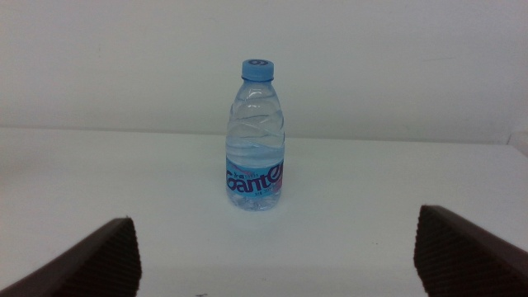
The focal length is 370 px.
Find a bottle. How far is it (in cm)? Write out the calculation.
Position in the image: (256, 126)
Edges: (227, 135), (284, 135)
Span in the image = 284 - 227 = 57 px
True span ≈ 6.2 cm
Distance from the camera = focal length * true span / span in the image = 370 * 6.2 / 57 = 40.2 cm
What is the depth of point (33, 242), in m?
0.372
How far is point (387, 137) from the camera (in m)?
0.686
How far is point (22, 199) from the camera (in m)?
0.430
